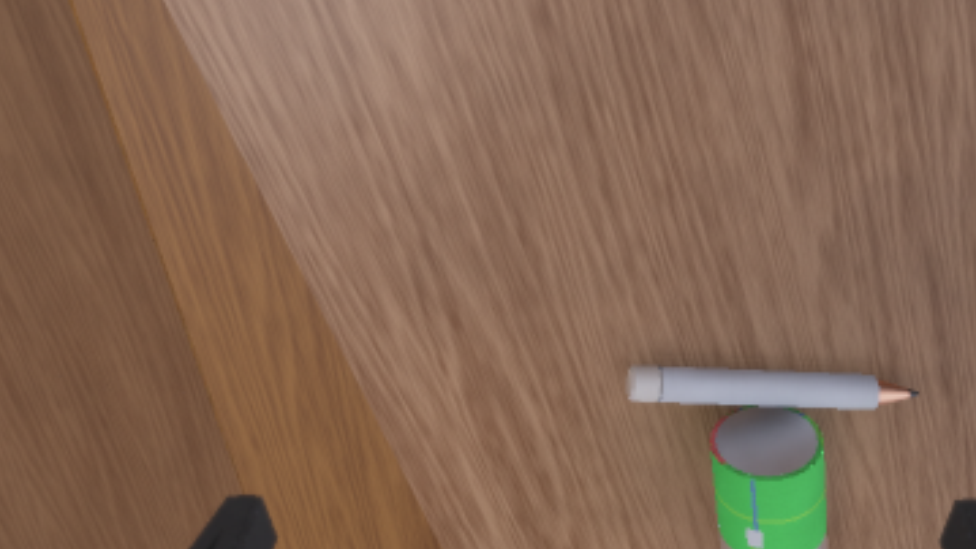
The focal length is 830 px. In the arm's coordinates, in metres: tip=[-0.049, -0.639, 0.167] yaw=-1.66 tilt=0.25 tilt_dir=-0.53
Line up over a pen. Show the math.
Pen: at (762, 387)
Spot straight below the gripper: (557, 158)
Gap right in the image ≈ 0.059 m
Gap up in the image ≈ -0.072 m
Image right, in the arm's axes = (cos(yaw), sin(yaw)) = (cos(-1.66), sin(-1.66)) = (-0.089, -0.996)
Image up, in the arm's axes = (-sin(yaw), cos(yaw)) = (0.996, -0.089)
Move = gap right × image right + gap up × image up = 0.059 × (-0.089, -0.996) + (-0.072) × (0.996, -0.089) = (-0.077, -0.052) m
Target = tip + move = (-0.049, -0.639) + (-0.077, -0.052) = (-0.126, -0.691) m
Distance to move = √((-0.077)² + (-0.052)²) = 0.093 m
Lined up to begin with (within 0.02 m)? 0.093 ≥ 0.02, so no
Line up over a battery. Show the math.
Battery: at (773, 517)
Spot straight below the gripper: (557, 158)
Gap right in the image ≈ 0.057 m
Gap up in the image ≈ -0.099 m
Image right, in the arm's axes = (cos(yaw), sin(yaw)) = (cos(-1.66), sin(-1.66)) = (-0.089, -0.996)
Image up, in the arm's axes = (-sin(yaw), cos(yaw)) = (0.996, -0.089)
Move = gap right × image right + gap up × image up = 0.057 × (-0.089, -0.996) + (-0.099) × (0.996, -0.089) = (-0.104, -0.048) m
Target = tip + move = (-0.049, -0.639) + (-0.104, -0.048) = (-0.153, -0.687) m
Distance to move = √((-0.104)² + (-0.048)²) = 0.115 m
Lined up to begin with (within 0.02 m)? 0.115 ≥ 0.02, so no
